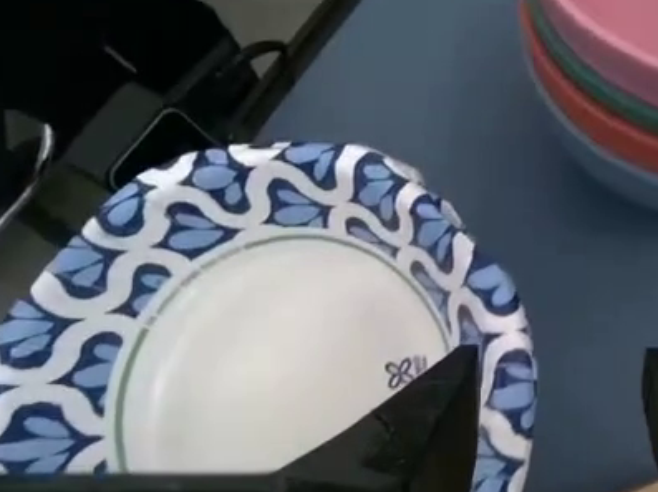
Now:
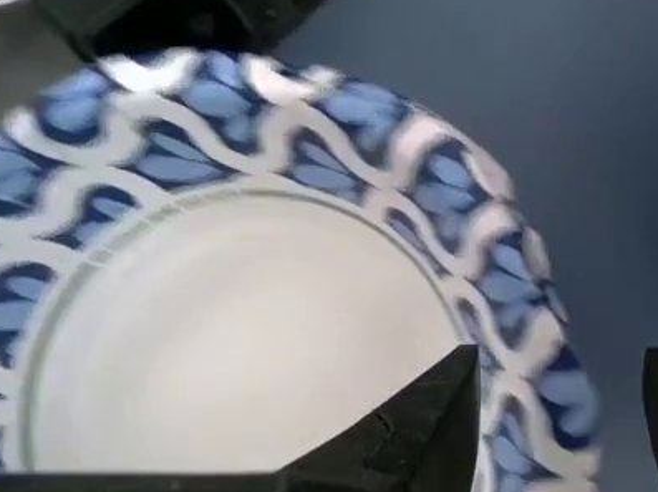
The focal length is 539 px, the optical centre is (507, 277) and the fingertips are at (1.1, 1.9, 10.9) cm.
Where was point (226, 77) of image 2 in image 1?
[215, 159]
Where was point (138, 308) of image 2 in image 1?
[185, 351]
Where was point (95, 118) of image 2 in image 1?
[138, 212]
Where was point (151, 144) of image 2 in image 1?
[176, 224]
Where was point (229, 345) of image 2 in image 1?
[259, 363]
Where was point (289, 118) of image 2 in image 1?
[264, 174]
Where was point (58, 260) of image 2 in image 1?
[124, 328]
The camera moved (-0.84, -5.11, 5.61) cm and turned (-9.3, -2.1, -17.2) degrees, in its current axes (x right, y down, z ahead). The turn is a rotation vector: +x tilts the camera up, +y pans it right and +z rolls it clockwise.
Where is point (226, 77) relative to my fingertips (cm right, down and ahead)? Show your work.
Match in image 1: (215, 159)
Lens distortion: small
Without the rotation = (215, 159) rotated by (9.3, 2.1, 17.2) degrees = (285, -17)
Parallax in y = -17 - 77 = -94 px
Pixels from centre = -17 - 277 = -294 px
Depth = (focal length · move down - pixels from centre · move ahead) / parallax = (539 · (-5.11) - (-294) · 5.61) / (-94) = (-2754.29 - (-1649.34)) / (-94) = -1104.95 / (-94) = 11.8 cm
Right of the camera = (x - centre x) · depth / focal length = (226 - 507) · 11.8 / 539 = -6.2 cm
Down from the camera = (y - centre y) · depth / focal length = (77 - 277) · 11.8 / 539 = -4.4 cm
From the fingertips = (right, down, depth) - fingertips = (-6.2, -4.4, 11.8) - (1.1, 1.9, 10.9) = (-7.3, -6.3, 0.9) cm
Would closing now pinch that exact spot? no
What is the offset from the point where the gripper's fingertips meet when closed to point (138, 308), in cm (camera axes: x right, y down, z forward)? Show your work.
Match in image 1: (185, 351)
Lens distortion: small
Without the rotation = (185, 351) rotated by (9.3, 2.1, 17.2) degrees = (215, 170)
Parallax in y = 170 - 308 = -138 px
Pixels from centre = 170 - 277 = -107 px
Depth = (focal length · move down - pixels from centre · move ahead) / parallax = (539 · (-5.11) - (-107) · 5.61) / (-138) = (-2754.29 - (-600.27)) / (-138) = -2154.02 / (-138) = 15.6 cm
Right of the camera = (x - centre x) · depth / focal length = (138 - 507) · 15.6 / 539 = -10.7 cm
Down from the camera = (y - centre y) · depth / focal length = (308 - 277) · 15.6 / 539 = 0.9 cm
From the fingertips = (right, down, depth) - fingertips = (-10.7, 0.9, 15.6) - (1.1, 1.9, 10.9) = (-11.8, -1.0, 4.7) cm
Would closing now pinch that exact spot? no
